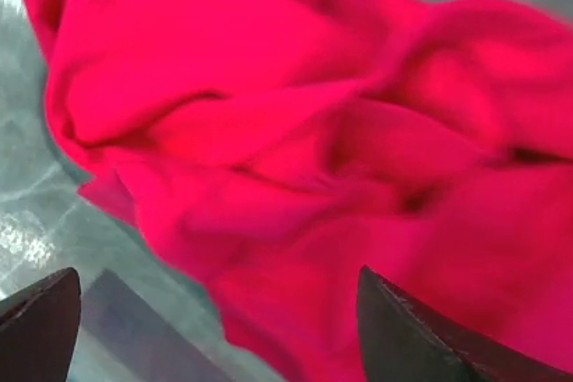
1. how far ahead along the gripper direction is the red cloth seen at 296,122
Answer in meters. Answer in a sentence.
Ignoring sideways offset, the red cloth seen at 296,122 is ahead of the fingertips along the gripper's axis by 0.050 meters.
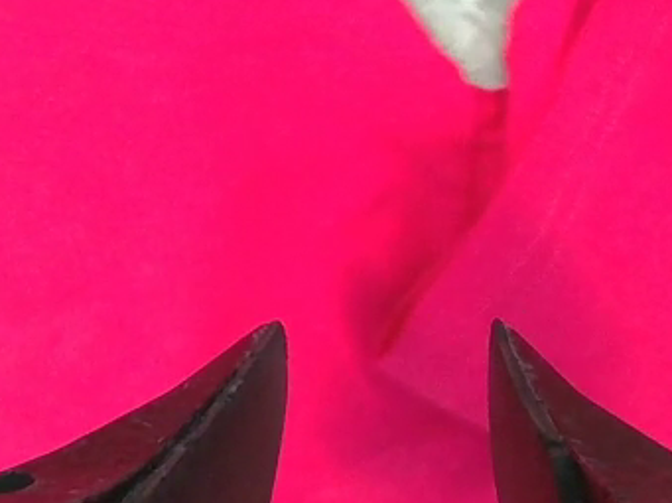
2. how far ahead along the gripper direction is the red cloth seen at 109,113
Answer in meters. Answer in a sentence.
Ignoring sideways offset, the red cloth seen at 109,113 is ahead of the fingertips along the gripper's axis by 0.042 meters.
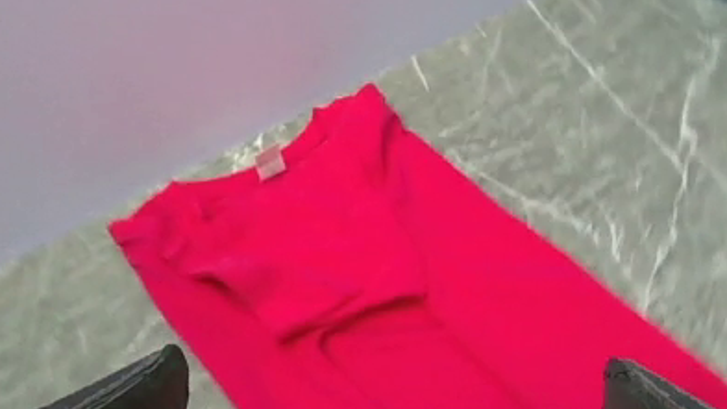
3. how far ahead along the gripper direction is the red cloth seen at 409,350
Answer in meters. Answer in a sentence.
Ignoring sideways offset, the red cloth seen at 409,350 is ahead of the fingertips along the gripper's axis by 0.207 meters.
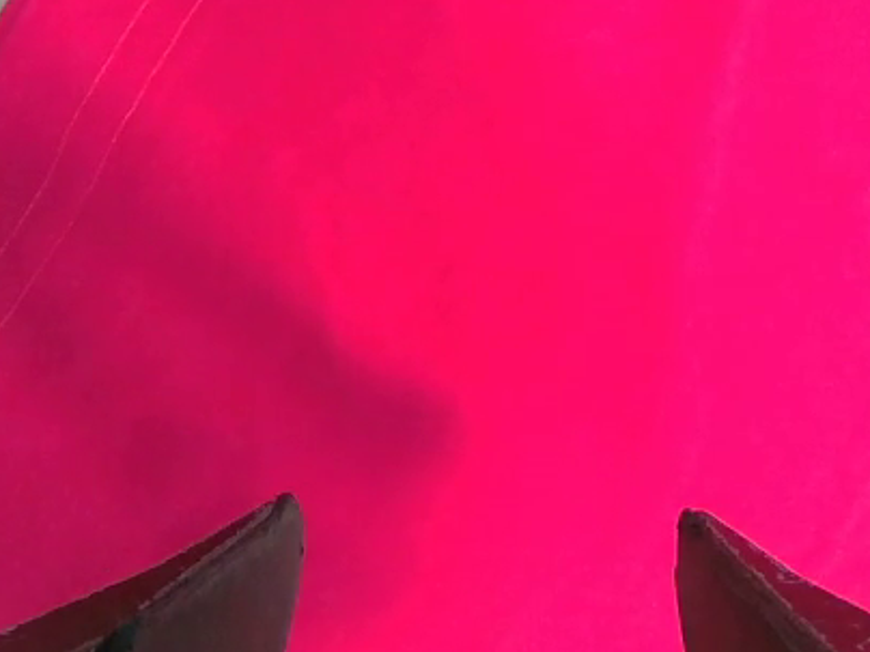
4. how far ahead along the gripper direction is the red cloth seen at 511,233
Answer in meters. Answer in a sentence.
Ignoring sideways offset, the red cloth seen at 511,233 is ahead of the fingertips along the gripper's axis by 0.085 meters.
